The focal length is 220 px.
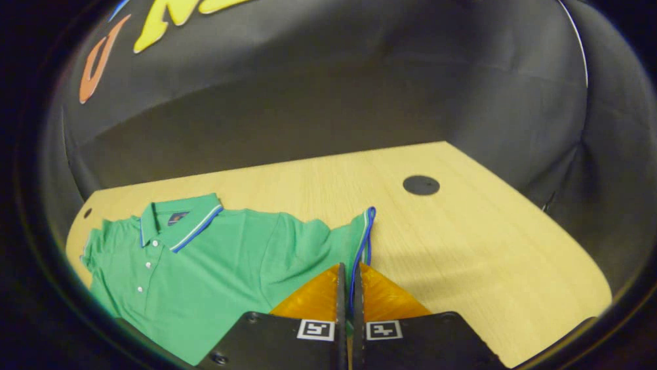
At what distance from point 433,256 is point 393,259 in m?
0.04

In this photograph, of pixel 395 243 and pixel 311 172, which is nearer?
pixel 395 243

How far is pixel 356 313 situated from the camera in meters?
0.08

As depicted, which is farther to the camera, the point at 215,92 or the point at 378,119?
the point at 378,119

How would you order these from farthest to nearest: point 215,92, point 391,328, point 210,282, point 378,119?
point 378,119
point 215,92
point 210,282
point 391,328

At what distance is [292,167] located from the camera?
0.37m

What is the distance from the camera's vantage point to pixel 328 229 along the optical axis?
228mm

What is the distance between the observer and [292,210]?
27.1 centimetres

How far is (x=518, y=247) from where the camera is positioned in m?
0.15

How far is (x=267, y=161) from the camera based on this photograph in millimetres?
387

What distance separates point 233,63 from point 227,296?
340 mm

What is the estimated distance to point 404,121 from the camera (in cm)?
34.6

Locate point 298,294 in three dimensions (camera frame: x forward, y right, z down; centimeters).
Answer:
(10.4, -1.9, 7.0)

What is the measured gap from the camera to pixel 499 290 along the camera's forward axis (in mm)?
122

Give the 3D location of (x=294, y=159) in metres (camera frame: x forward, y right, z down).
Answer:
(0.391, -0.066, -0.053)

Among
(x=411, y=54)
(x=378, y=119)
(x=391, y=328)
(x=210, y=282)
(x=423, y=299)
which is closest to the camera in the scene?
(x=391, y=328)

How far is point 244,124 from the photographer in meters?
0.33

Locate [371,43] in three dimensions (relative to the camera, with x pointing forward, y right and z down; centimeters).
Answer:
(23.9, 5.7, -23.7)

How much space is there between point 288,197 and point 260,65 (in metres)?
0.23

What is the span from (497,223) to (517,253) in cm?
5.6

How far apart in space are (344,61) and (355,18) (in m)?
0.09

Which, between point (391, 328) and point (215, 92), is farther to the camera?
point (215, 92)

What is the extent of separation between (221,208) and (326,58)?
0.959ft
